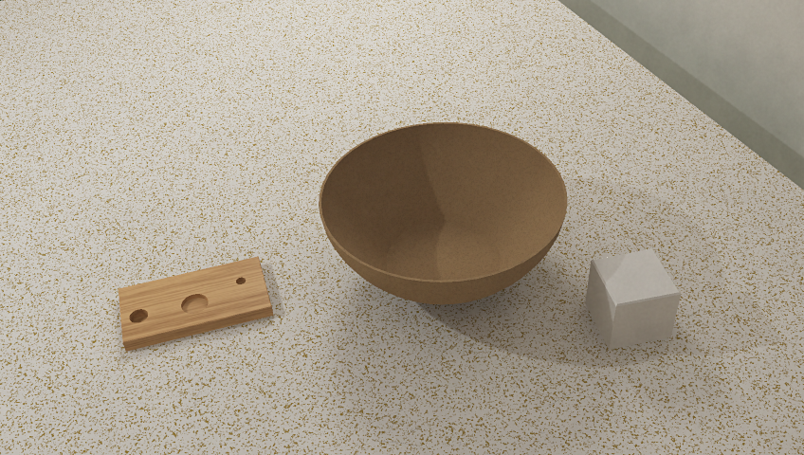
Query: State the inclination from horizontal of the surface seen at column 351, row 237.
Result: About 51°
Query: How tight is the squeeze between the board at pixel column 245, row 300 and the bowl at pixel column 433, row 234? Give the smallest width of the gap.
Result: About 2 in
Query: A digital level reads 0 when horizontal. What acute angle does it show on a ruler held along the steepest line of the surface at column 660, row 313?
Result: About 90°
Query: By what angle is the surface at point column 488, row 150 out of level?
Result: About 68°
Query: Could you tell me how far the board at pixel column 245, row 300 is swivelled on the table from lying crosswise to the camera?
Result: About 17°
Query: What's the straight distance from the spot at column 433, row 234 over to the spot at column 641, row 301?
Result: About 6 in
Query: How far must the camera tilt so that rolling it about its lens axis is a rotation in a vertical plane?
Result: About 42°
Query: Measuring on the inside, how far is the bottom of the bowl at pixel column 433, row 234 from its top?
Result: About 2 in
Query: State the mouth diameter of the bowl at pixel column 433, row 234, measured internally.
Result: About 6 in
